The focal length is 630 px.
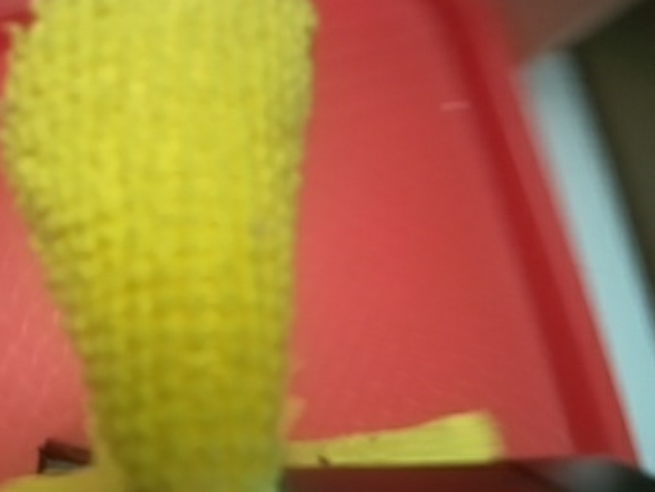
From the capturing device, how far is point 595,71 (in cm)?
29.2

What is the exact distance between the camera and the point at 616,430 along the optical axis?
25.6cm

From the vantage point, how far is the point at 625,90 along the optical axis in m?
0.28

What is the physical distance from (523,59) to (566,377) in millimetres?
129

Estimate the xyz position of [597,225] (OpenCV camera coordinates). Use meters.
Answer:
(0.117, -0.009, 0.291)

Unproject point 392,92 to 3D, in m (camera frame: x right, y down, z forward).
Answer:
(0.025, -0.061, 0.263)

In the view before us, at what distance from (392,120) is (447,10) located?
51mm

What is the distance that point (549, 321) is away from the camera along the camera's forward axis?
26.3cm

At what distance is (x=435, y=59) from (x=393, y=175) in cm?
5.3

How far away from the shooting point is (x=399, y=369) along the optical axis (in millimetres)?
245

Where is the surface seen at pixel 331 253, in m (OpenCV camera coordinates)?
(0.002, 0.003, 0.244)

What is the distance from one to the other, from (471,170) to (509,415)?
0.10 meters

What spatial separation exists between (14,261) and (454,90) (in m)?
0.18

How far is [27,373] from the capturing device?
0.659 feet

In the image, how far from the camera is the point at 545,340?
0.871 ft

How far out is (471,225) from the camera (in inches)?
10.42

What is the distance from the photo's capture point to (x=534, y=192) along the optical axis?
26.1 centimetres

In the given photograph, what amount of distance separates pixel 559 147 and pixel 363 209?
0.10m
